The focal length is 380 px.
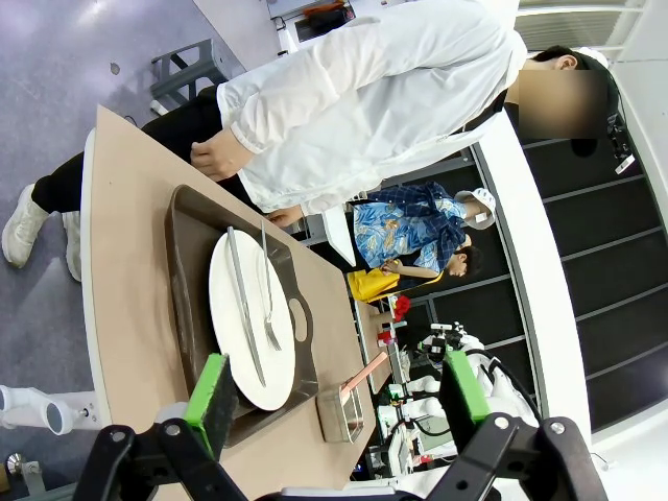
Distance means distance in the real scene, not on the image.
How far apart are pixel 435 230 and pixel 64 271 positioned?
179.8cm

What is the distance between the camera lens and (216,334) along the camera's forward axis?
402mm

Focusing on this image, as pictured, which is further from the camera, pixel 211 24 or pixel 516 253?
pixel 516 253

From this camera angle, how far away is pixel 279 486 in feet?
1.526

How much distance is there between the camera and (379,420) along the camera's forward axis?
7.064 ft

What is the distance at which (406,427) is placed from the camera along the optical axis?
2.563 meters

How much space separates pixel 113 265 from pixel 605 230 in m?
5.066

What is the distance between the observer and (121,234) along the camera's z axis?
0.318m

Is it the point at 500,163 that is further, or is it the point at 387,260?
the point at 500,163

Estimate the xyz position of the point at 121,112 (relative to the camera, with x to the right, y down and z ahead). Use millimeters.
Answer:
(-1038, -707, 1573)

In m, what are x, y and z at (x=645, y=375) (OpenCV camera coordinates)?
(4.010, 1.528, 3.505)

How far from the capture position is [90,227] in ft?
0.911

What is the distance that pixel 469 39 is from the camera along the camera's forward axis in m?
0.573

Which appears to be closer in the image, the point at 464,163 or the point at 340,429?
the point at 340,429

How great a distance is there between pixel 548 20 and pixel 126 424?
16.350ft

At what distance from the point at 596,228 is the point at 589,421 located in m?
2.413

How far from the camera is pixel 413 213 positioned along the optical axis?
2.134m

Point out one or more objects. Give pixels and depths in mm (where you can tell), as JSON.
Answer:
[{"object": "white sneaker", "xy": [21, 223], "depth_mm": 860}, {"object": "tray", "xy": [186, 283]}]
